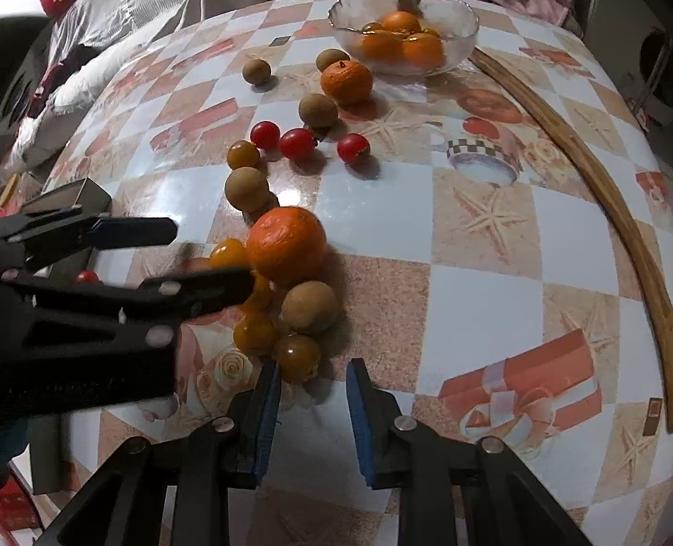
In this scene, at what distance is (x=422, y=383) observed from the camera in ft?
0.416

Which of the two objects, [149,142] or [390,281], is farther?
[149,142]

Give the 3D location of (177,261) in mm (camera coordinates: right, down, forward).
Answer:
(-102, -9, 171)

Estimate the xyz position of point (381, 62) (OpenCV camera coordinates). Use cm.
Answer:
(3.8, -16.1, 18.2)

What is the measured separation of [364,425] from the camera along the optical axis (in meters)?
0.078

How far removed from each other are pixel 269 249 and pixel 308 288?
0.023m

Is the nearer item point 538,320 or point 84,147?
point 538,320

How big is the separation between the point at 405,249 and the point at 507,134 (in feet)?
0.405

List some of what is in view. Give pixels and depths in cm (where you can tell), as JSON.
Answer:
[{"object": "mandarin", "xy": [286, 245], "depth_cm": 12.2}, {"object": "curved wooden stick", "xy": [608, 197]}, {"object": "glass bowl", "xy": [468, 17]}, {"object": "longan", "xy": [310, 307], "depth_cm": 12.1}, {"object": "small box", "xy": [74, 197]}]

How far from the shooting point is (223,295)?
11.4 centimetres

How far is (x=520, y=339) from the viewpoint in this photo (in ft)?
0.411

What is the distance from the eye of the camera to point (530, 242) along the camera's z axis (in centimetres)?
14.0

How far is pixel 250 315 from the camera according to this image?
0.446 ft

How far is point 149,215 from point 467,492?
0.808 ft

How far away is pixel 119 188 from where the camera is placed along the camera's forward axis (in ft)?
0.696

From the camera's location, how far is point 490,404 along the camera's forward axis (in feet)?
0.386

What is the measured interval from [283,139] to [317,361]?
13.2cm

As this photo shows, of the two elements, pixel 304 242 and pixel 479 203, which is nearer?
pixel 304 242
